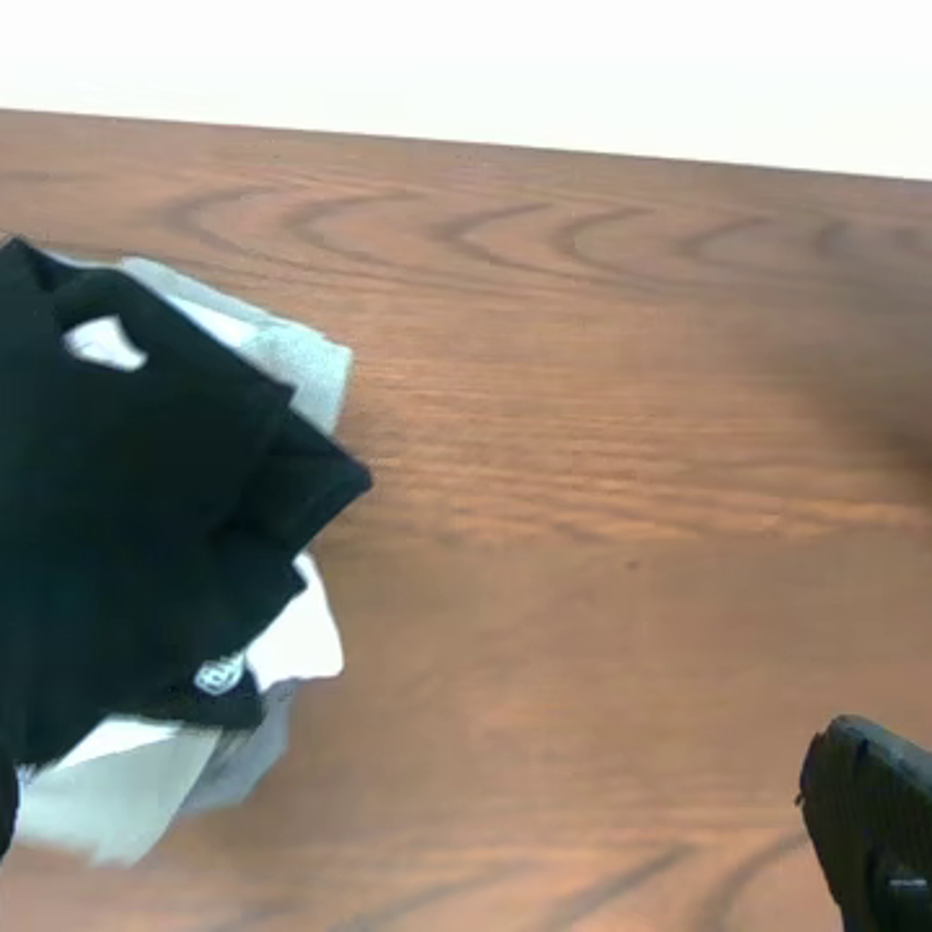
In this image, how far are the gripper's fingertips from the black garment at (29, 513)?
around 26.8 cm

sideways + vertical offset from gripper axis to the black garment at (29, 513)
14.6 cm left; 8.5 cm down

